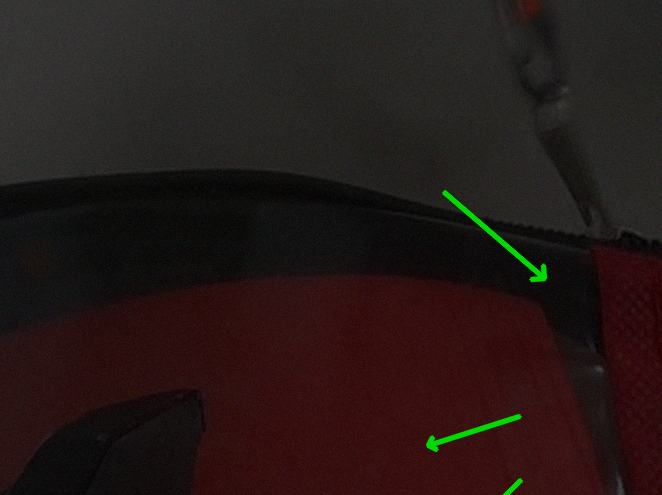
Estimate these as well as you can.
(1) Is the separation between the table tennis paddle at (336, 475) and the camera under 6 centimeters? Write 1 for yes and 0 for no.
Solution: 0
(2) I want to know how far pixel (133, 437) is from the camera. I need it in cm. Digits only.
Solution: 8.3
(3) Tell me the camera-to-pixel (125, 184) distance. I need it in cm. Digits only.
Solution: 14.5
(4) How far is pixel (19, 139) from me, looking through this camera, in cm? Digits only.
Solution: 19.9
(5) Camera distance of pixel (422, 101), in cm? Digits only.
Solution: 19.6
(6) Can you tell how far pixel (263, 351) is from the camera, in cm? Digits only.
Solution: 12.3
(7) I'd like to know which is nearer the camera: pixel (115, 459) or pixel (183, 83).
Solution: pixel (115, 459)
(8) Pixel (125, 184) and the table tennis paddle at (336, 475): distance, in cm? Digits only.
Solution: 6.2
